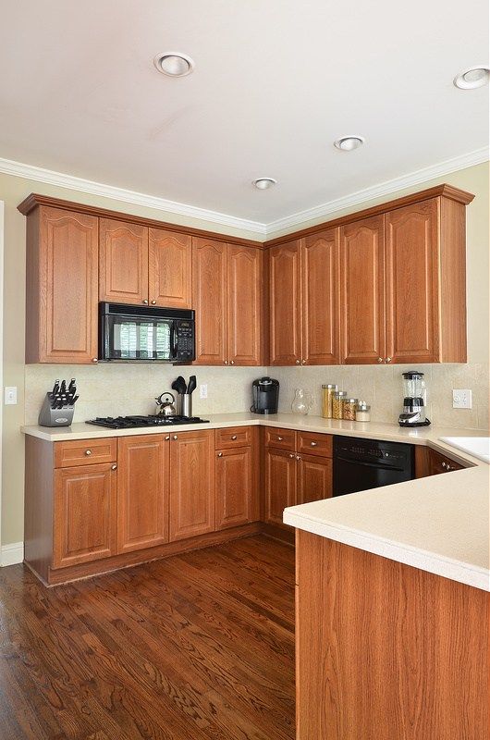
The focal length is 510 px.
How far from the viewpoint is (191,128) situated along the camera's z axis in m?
2.86

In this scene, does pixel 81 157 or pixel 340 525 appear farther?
pixel 81 157

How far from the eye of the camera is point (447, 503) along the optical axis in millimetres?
1417

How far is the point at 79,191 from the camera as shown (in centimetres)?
370

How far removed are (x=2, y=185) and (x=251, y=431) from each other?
247 cm

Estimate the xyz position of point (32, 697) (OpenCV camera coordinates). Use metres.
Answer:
(-0.83, 1.28, 2.00)

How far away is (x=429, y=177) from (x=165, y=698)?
11.2 ft

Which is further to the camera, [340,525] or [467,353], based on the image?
[467,353]

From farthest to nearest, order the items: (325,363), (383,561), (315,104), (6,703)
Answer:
(325,363)
(315,104)
(6,703)
(383,561)

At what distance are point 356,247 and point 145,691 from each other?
117 inches

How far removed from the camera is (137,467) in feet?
11.0

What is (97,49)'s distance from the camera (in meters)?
2.19

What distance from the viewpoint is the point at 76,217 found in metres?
3.37

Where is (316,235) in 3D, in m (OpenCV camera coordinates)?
(0.56, -1.06, 4.00)

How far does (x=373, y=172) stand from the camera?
11.6 feet

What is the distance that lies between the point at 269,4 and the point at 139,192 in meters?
2.22

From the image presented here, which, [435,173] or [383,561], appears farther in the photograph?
[435,173]

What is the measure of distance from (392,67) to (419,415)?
208cm

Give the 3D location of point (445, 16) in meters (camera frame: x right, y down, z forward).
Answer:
(0.78, -1.38, 1.99)

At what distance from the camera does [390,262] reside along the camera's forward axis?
3.43 m

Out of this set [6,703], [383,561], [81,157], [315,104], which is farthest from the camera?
[81,157]

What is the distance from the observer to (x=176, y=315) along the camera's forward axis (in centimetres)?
385

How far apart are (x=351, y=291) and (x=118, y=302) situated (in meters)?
1.67
